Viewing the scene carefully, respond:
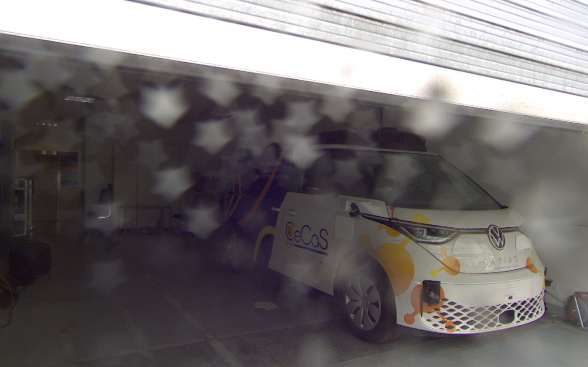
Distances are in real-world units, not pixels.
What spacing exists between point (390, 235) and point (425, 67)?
2.56 meters

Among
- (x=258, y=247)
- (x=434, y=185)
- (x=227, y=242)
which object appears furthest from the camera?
(x=227, y=242)

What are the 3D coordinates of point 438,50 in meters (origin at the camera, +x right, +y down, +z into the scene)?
(0.48, -0.43, 1.44)

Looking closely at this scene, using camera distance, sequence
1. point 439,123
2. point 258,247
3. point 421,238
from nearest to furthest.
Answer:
point 439,123 → point 421,238 → point 258,247

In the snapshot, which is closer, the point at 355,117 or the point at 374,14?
the point at 374,14

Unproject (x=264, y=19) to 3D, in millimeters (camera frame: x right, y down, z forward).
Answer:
(-76, -407, 1082)

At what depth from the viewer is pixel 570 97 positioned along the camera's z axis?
1830 mm

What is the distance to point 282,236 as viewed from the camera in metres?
5.12

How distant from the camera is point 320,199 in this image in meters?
4.54

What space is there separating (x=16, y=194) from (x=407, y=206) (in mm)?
8356

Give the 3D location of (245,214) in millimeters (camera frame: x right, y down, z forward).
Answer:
(-708, 429, 6043)

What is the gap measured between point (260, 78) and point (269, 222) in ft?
14.4

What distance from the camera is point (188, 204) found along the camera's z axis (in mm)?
10768

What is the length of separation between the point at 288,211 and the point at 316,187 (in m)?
0.74

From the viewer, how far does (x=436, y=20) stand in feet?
4.48

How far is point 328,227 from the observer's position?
4335 millimetres

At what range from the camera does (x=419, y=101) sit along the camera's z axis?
1.34m

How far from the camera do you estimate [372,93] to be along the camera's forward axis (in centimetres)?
123

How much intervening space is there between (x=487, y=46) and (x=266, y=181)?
4.36m

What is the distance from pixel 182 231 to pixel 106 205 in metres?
2.02

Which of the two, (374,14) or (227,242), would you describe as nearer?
(374,14)

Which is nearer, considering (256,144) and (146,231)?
(256,144)

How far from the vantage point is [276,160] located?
3.64 feet
